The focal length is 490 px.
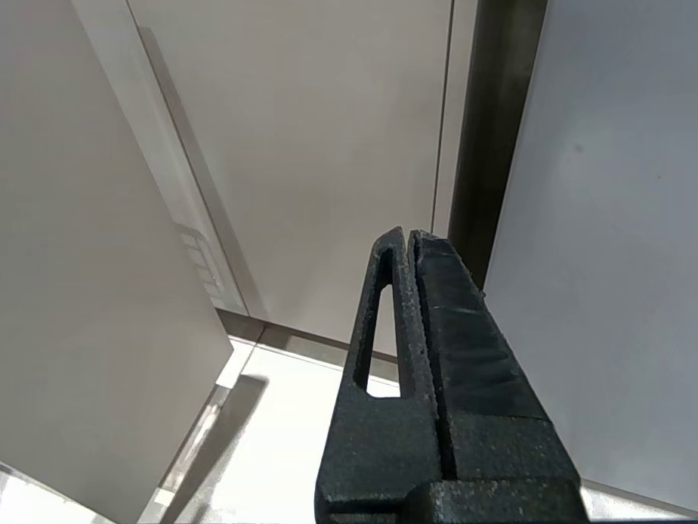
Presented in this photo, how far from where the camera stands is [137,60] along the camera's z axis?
515 mm

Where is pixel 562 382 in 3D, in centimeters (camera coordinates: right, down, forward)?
(23.8, 13.4, 52.8)

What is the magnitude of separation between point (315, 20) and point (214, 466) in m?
0.697

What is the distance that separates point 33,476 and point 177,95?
411mm

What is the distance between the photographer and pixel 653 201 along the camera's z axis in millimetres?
333

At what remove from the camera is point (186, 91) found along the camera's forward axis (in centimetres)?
52.4

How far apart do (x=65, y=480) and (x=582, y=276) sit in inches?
22.03

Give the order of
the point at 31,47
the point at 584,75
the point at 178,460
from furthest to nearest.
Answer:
the point at 178,460, the point at 31,47, the point at 584,75

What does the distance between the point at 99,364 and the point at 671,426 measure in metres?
0.633

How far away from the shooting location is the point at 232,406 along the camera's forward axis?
869 mm

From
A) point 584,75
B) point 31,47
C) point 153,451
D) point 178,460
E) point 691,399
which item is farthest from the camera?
point 178,460

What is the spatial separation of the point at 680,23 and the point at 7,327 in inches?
20.83

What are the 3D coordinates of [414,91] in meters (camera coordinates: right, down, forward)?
(0.058, -0.152, 0.431)

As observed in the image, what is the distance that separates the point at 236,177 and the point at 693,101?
470 millimetres

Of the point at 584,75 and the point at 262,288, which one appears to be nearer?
the point at 584,75

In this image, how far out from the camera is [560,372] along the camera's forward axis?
51.5cm

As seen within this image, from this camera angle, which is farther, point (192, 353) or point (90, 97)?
point (192, 353)

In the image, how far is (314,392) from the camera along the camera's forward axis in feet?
2.842

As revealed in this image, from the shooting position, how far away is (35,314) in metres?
0.444

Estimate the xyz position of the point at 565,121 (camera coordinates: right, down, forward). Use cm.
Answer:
(14.4, -9.4, 31.5)

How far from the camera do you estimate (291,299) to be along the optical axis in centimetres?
77.3

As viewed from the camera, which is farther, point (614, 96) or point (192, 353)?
point (192, 353)

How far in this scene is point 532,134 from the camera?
332mm
